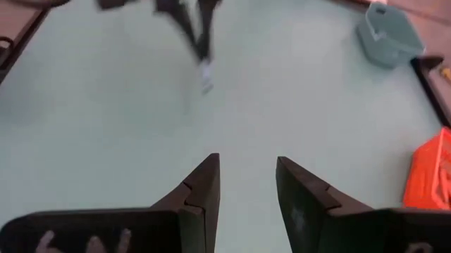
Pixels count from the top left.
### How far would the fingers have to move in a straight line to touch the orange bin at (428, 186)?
Looks like 34.8 centimetres.

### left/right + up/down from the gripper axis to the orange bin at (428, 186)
The gripper should go 27.0 centimetres to the right and 13.4 centimetres down.

